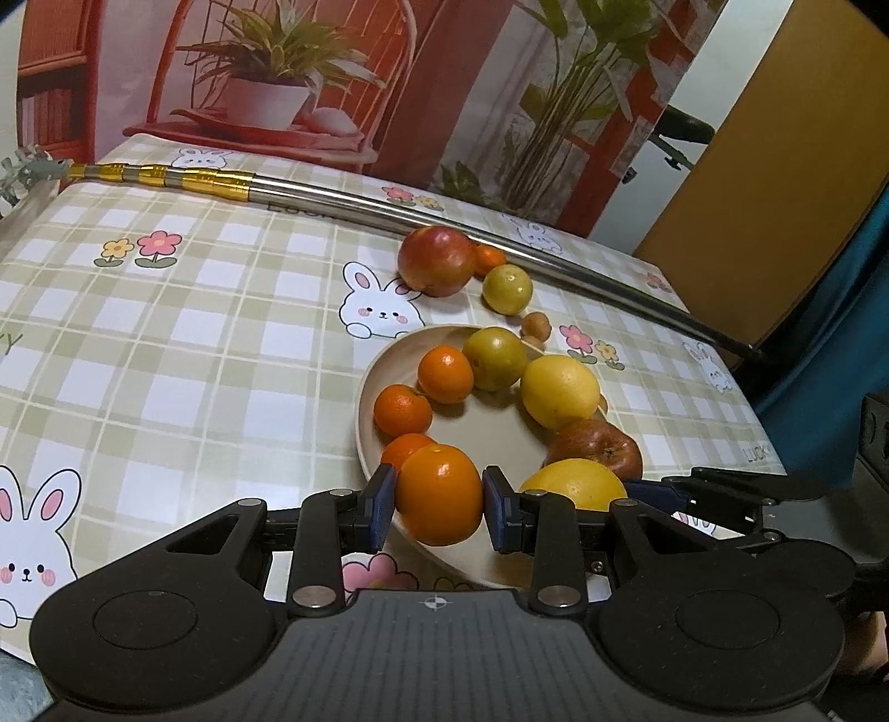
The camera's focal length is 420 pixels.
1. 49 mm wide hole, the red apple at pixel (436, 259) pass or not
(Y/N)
N.
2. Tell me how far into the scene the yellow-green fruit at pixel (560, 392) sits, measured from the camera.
About 274 mm.
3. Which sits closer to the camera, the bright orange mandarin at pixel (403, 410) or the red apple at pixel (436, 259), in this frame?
The bright orange mandarin.
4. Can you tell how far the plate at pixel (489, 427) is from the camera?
About 288 mm.
